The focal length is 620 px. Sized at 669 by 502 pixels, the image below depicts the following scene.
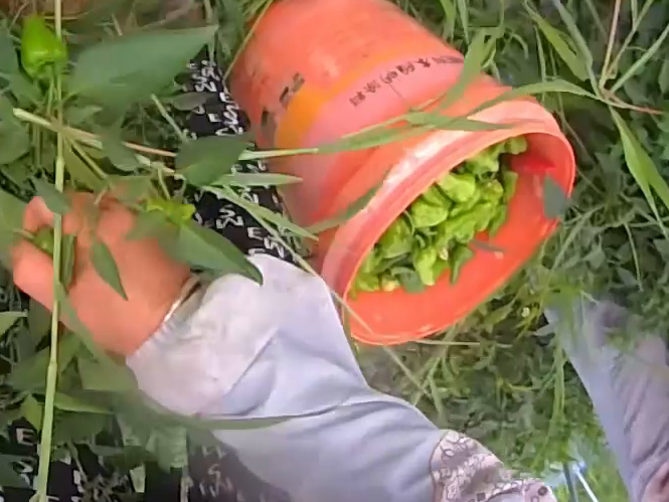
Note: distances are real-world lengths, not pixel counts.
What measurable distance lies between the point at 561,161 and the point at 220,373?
1.632 ft

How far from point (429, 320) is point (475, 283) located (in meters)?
0.08

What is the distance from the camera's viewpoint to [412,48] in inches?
24.31

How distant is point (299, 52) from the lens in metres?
0.67

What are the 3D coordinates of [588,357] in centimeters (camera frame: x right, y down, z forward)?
(50.1, 21.3, 111.5)

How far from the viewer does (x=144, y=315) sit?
310mm

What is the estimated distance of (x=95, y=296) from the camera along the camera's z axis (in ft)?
0.99

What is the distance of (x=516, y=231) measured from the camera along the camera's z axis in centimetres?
76.5

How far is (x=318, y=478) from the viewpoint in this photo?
312 millimetres

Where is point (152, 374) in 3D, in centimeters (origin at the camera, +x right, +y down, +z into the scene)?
(-9.2, 6.6, 30.9)

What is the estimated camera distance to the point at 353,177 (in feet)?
1.88

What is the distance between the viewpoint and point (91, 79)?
0.29m

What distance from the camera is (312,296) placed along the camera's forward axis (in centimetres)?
35.9

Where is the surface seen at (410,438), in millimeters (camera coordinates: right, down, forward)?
(45, 100, 323)
